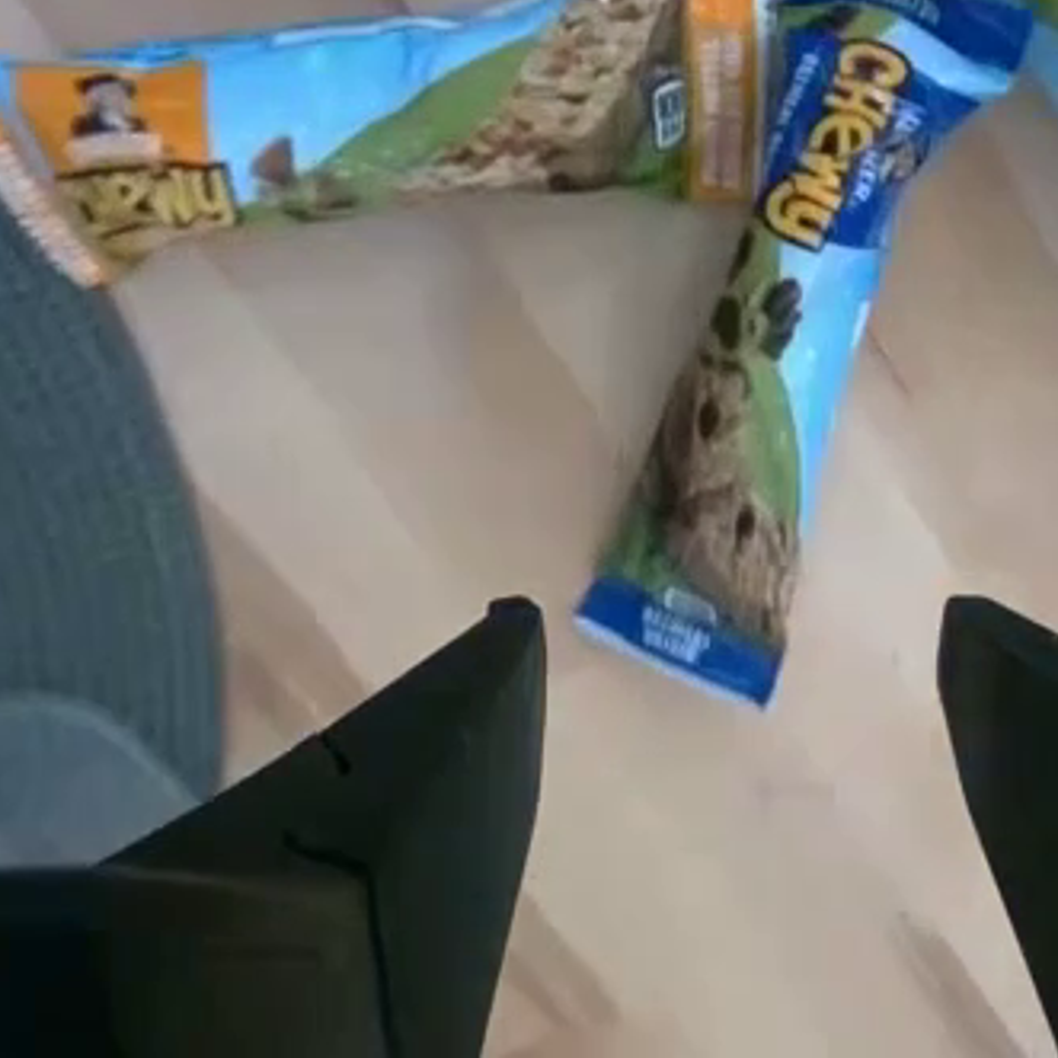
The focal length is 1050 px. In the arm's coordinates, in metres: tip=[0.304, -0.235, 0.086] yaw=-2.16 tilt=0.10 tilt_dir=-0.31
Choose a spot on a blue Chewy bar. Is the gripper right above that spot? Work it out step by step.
Blue Chewy bar: at (752, 324)
Spot straight below the gripper: (742, 468)
Offset right in the image ≈ 0.001 m
Offset up in the image ≈ 0.026 m
Image right, in the arm's axes = (cos(yaw), sin(yaw)) = (cos(-2.16), sin(-2.16)) = (-0.556, -0.831)
Image up, in the arm's axes = (-sin(yaw), cos(yaw)) = (0.831, -0.556)
Move = offset right × image right + offset up × image up = 0.001 × (-0.556, -0.831) + 0.026 × (0.831, -0.556) = (0.021, -0.015) m
New position = tip + move = (0.304, -0.235) + (0.021, -0.015) = (0.325, -0.250) m
Distance to move = √(0.021² + (-0.015)²) = 0.026 m
Lined up (within 0.02 m)? 0.026 ≥ 0.02, so no
